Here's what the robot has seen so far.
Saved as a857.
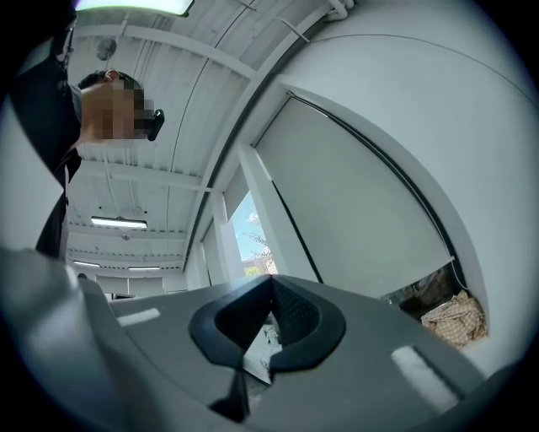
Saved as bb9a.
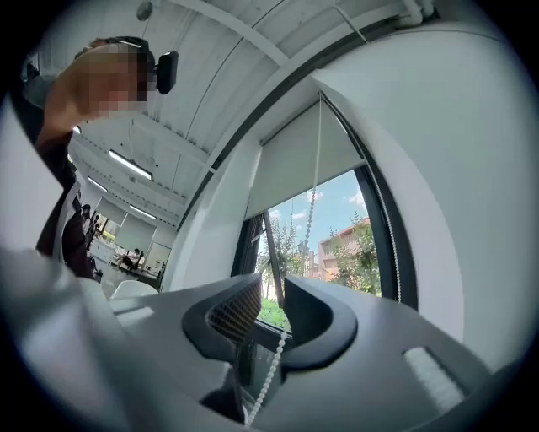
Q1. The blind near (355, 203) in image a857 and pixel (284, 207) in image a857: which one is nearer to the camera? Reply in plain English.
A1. the blind near (355, 203) in image a857

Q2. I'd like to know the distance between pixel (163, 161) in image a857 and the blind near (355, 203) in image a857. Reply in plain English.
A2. Around 220.2 centimeters.

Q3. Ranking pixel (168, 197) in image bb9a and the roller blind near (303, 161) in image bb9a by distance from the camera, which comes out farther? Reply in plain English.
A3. Pixel (168, 197) in image bb9a is further away.

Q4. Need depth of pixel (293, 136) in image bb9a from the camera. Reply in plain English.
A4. That's 82.0 centimeters.

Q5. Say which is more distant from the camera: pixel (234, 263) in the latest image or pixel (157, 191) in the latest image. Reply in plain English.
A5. Pixel (157, 191) in the latest image lies farther out.

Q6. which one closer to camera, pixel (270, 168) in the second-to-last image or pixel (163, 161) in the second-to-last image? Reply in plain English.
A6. That's pixel (270, 168) in the second-to-last image.

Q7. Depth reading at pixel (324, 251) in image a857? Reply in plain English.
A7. It's roughly 76.2 centimeters from the lens.

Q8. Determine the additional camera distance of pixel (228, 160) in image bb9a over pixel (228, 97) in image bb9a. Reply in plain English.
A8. Just about 45.2 centimeters.

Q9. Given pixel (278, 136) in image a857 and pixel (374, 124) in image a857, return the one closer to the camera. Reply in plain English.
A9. Pretty sure it's pixel (374, 124) in image a857.

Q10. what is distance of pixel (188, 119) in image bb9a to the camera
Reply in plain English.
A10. Roughly 126.4 centimeters.

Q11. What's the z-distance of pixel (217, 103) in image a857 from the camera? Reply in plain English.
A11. It's 108.7 centimeters away.

